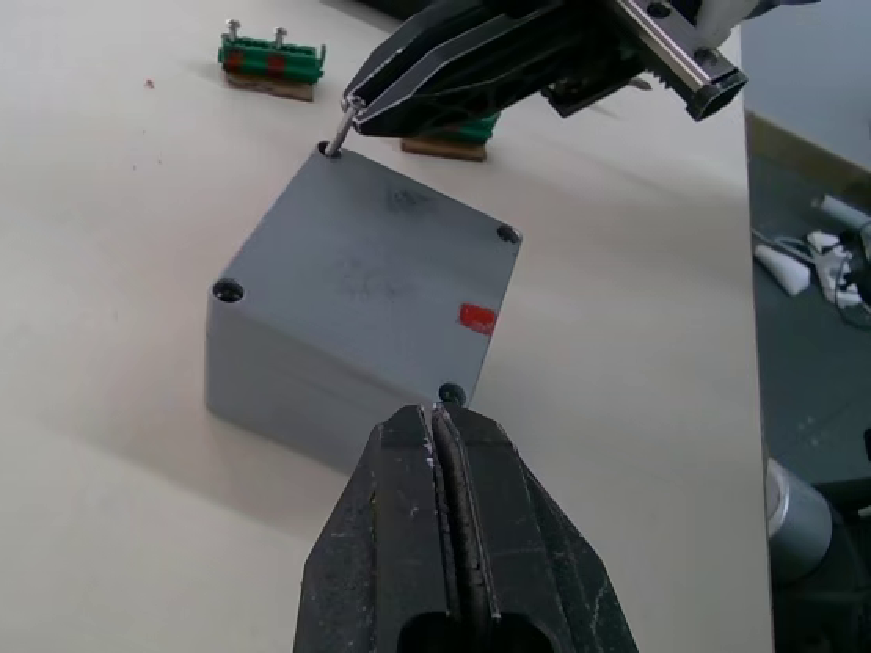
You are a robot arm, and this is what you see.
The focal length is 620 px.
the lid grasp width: 0.066 metres
